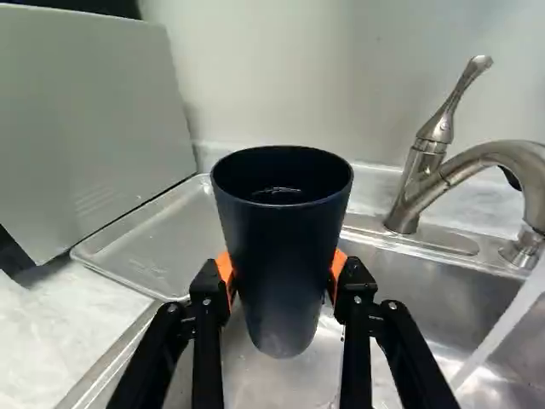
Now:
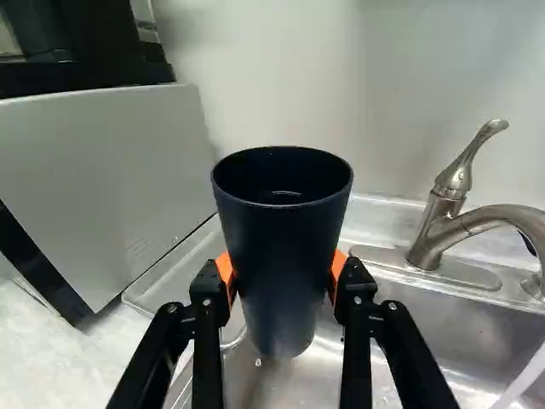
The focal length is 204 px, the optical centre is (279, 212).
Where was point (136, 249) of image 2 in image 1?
[89, 202]
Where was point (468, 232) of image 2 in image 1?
[448, 183]
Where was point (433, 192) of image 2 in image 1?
[413, 148]
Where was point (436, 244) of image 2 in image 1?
[414, 205]
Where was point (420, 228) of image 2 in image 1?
[398, 190]
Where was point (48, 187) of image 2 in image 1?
out of view
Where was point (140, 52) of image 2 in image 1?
out of view
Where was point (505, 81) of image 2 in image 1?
[492, 33]
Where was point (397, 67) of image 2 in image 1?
[382, 14]
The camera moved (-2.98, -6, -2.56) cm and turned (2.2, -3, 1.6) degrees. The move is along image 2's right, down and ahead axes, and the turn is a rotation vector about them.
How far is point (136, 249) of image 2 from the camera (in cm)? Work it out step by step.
Same point in image 1: (89, 202)
Lens distortion: small
Corrected for the turn = (89, 202) rotated by (-2.2, 3, -1.6) degrees = (108, 215)
Disparity in y = 215 − 249 = -34 px
Pixels from centre = 215 − 212 = 3 px
Depth = (focal length × move down − pixels from centre × move ahead) / disparity = (204 × (-6) − 3 × (-2.56)) / (-34) = (-1224 − (-7.68)) / (-34) = -1216.32 / (-34) = 35.8 cm
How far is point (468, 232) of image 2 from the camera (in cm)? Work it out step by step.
Same point in image 1: (448, 183)
Lens distortion: small
Corrected for the turn = (448, 183) rotated by (-2.2, 3, -1.6) degrees = (465, 185)
Disparity in y = 185 − 232 = -47 px
Pixels from centre = 185 − 212 = -27 px
Depth = (focal length × move down − pixels from centre × move ahead) / disparity = (204 × (-6) − (-27) × (-2.56)) / (-47) = (-1224 − 69.12) / (-47) = -1293.12 / (-47) = 27.5 cm
